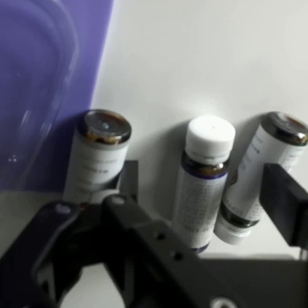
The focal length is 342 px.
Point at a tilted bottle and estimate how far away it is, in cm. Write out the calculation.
Pixel: (246, 185)
Edge pixels: (220, 239), (293, 117)
Size in the image = sqrt((293 - 220)^2 + (239 - 117)^2) = 142 px
Actual size: about 8.1 cm
Depth = focal length * actual size / size in the image = 342 * 8.1 / 142 = 19.5 cm
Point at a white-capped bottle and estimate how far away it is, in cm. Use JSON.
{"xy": [201, 200], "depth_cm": 17.2}
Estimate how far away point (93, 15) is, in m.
0.132
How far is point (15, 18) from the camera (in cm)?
12.7
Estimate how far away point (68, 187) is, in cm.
15.9
